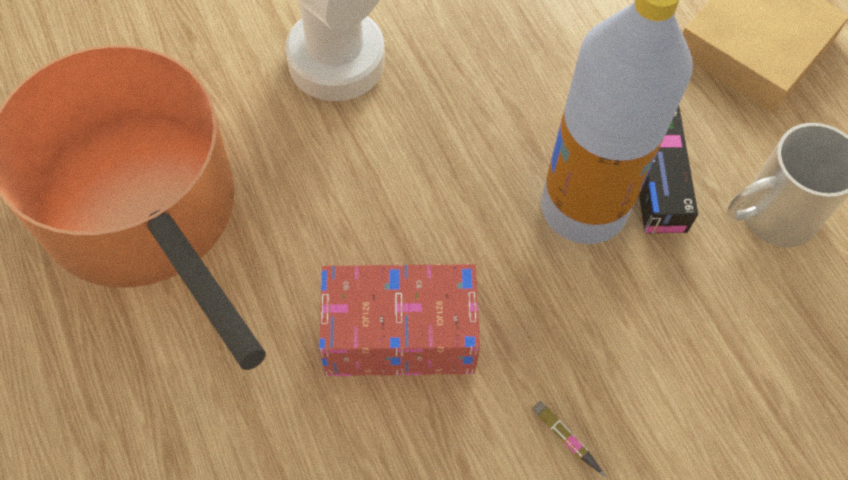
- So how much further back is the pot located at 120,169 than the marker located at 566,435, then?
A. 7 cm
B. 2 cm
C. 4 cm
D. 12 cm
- D.
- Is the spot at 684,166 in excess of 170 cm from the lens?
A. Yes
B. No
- B.
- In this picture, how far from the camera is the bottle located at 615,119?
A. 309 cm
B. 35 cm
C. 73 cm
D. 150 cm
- C.
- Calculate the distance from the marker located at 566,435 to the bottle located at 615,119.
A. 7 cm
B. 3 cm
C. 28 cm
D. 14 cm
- C.
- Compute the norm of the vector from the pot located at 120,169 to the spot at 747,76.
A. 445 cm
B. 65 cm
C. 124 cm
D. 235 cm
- B.
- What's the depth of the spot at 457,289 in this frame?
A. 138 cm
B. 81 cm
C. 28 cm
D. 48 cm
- B.
